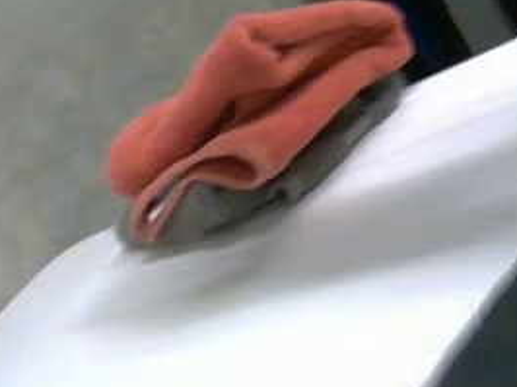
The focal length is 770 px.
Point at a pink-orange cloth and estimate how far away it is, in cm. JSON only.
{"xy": [280, 70], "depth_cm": 51.0}
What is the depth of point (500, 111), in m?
0.481
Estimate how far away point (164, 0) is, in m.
1.263
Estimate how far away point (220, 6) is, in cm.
138.8
